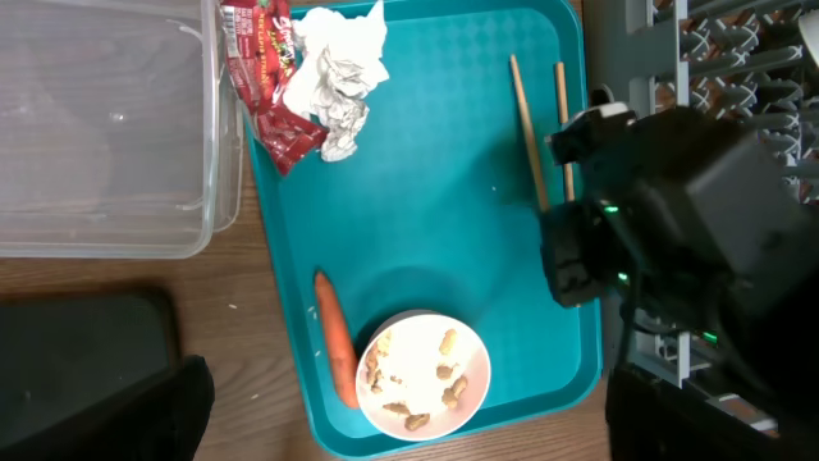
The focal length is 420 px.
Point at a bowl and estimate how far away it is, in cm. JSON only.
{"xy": [416, 328], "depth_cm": 39.0}
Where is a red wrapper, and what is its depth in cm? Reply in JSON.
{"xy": [257, 26], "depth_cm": 30.8}
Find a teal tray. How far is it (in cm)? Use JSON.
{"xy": [411, 218], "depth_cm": 38.4}
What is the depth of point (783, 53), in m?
0.389
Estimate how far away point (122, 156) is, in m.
0.338
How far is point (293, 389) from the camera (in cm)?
39.6
